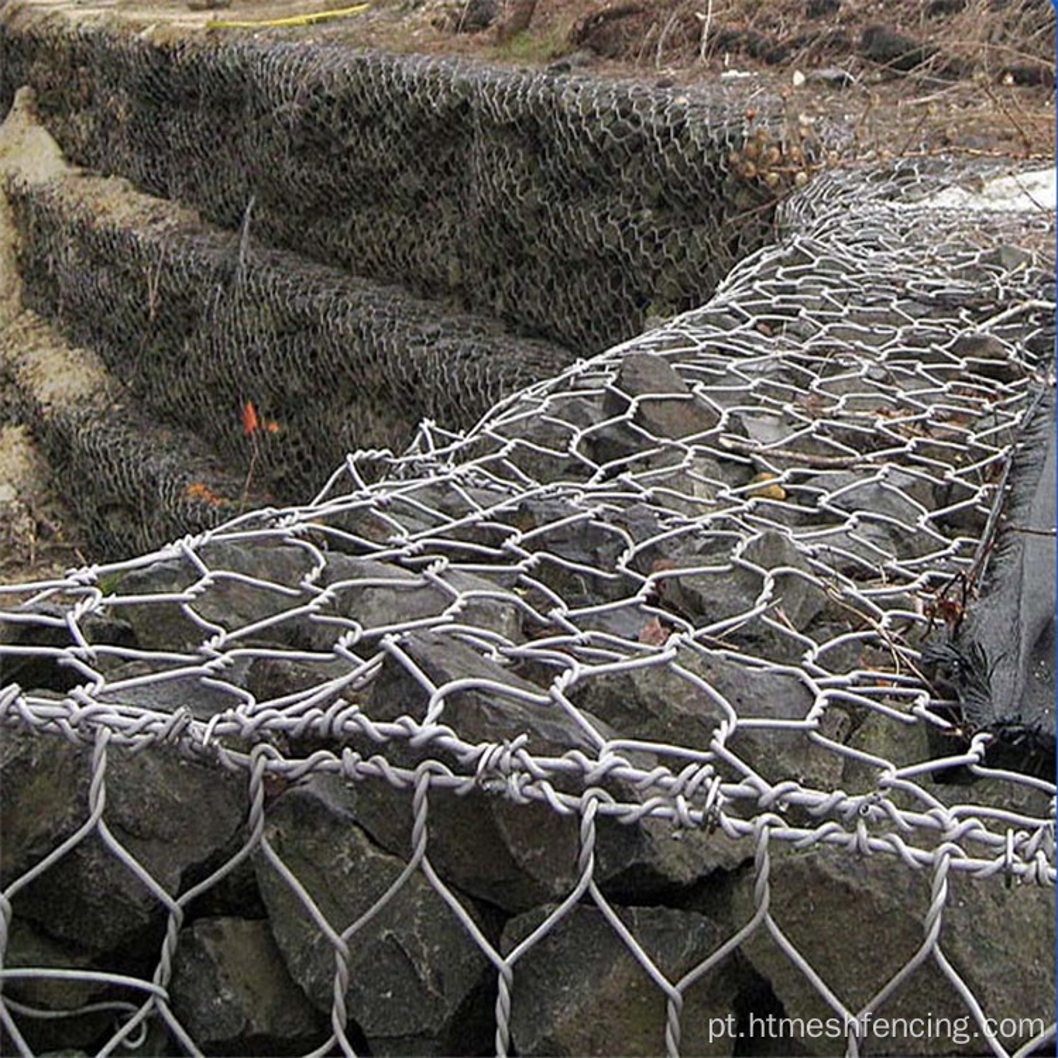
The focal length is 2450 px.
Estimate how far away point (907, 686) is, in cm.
139.9
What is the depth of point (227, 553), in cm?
144.3
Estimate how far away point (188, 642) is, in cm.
135.7
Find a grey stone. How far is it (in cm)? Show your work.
Position in the image: (511, 827)
Endpoints: (373, 706), (672, 889)
Apparent span = sqrt((672 - 373)^2 + (889 - 706)^2) = 351 px
Physical span ≈ 17.0 cm
Depth = focal length * physical span / apparent span = 2450 * 17.0 / 351 = 118.7 cm
